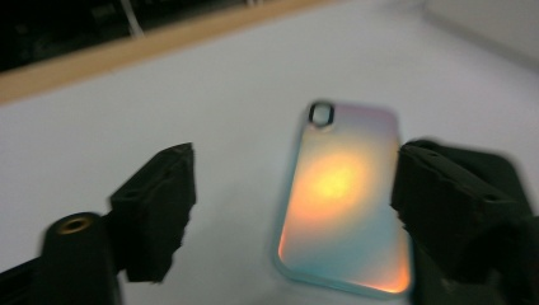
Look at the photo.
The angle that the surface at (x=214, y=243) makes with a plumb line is 90 degrees.
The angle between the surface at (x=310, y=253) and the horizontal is 3 degrees.
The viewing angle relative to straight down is 39 degrees.
